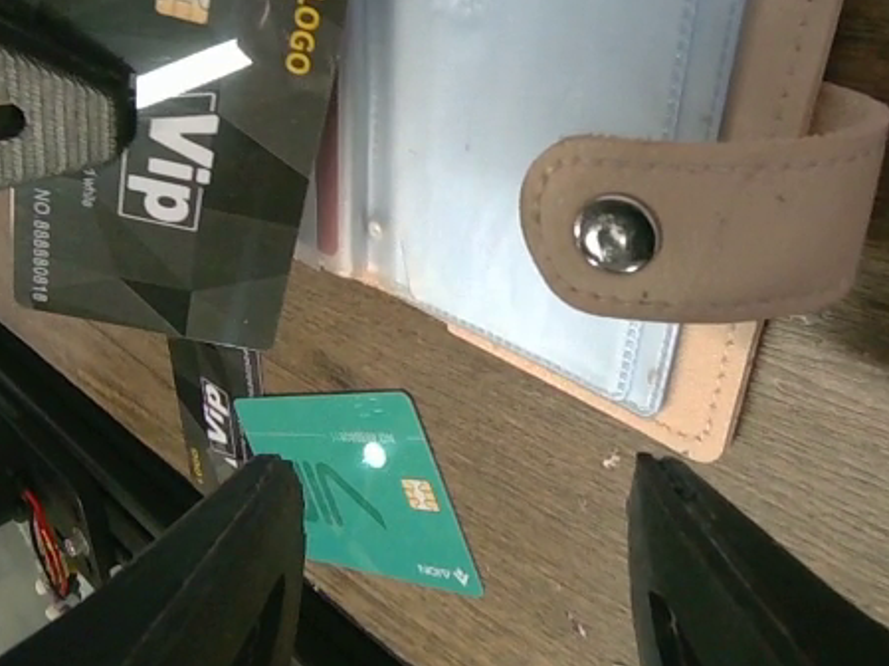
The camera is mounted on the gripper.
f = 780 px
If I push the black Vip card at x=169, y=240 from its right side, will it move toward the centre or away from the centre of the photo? away from the centre
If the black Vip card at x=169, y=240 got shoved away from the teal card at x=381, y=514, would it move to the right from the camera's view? no
